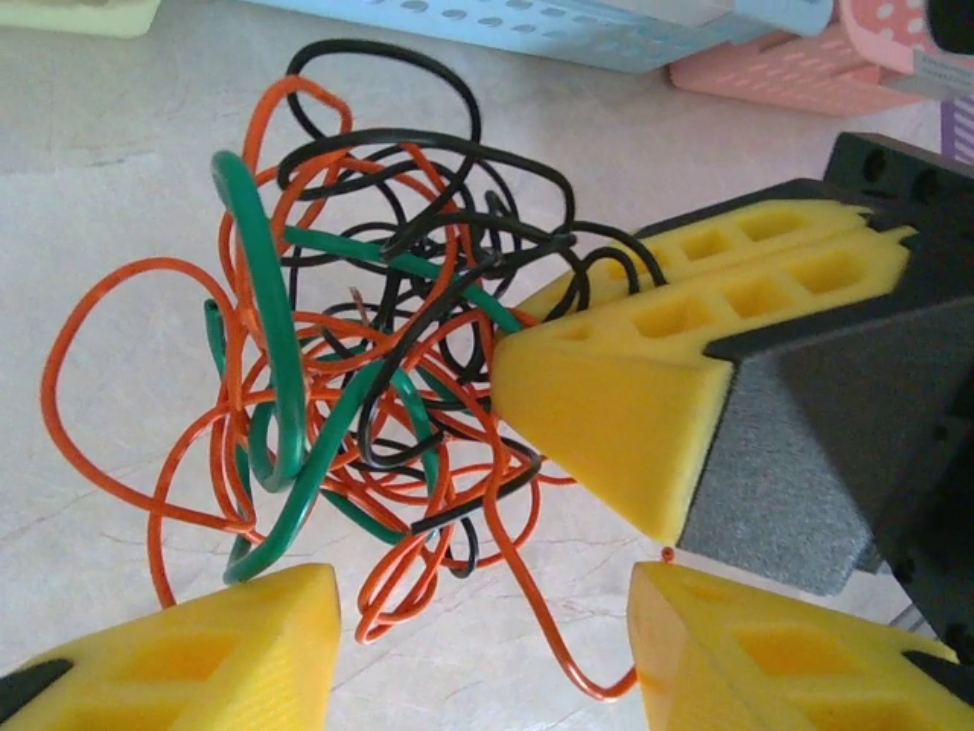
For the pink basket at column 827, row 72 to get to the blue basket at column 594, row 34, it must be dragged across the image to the left.
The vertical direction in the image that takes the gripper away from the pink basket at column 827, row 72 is down.
